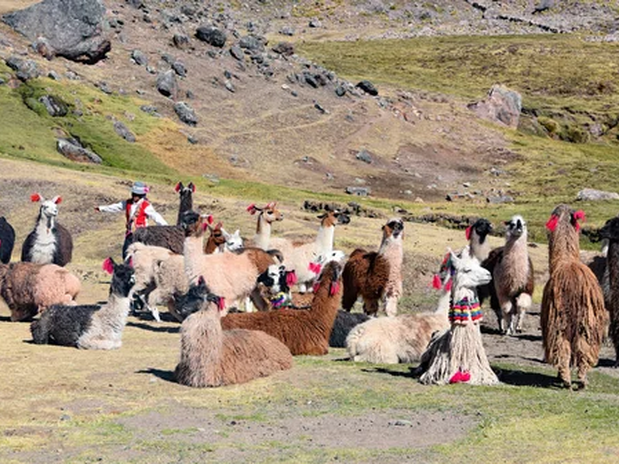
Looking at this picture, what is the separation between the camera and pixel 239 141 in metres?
52.8

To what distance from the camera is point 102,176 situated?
111ft

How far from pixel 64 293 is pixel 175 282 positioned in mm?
1739

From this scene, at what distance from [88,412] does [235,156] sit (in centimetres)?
3934

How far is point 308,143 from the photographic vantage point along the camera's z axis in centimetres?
5457

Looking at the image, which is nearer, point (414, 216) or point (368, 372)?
point (368, 372)

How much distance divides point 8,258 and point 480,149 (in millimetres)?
41187

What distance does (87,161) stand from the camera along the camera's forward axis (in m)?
45.0

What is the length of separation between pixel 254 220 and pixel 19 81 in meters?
26.3

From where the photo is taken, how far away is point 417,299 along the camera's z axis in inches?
912

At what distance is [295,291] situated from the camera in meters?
21.6

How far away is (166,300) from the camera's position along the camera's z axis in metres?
18.6

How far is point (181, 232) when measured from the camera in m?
21.1

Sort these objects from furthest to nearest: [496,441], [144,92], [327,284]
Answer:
[144,92] > [327,284] > [496,441]

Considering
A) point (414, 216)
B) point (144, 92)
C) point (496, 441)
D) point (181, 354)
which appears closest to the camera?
point (496, 441)

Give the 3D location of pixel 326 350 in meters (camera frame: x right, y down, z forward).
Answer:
(0.23, 1.63, 15.95)

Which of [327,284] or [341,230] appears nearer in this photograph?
[327,284]

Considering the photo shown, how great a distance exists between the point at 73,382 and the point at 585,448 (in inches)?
231

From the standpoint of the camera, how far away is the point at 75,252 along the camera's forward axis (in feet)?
86.5

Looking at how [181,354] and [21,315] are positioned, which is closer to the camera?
[181,354]

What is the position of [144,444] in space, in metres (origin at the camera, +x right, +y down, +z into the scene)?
(-1.46, 1.87, 10.20)

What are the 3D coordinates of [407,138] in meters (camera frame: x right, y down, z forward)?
(5.04, -4.83, 59.81)

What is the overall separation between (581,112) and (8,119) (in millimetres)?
45233
